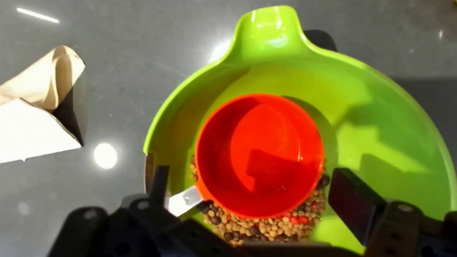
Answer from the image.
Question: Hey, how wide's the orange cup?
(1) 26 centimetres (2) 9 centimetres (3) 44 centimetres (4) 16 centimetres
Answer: 2

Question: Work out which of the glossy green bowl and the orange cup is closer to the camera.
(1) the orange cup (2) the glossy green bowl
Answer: 2

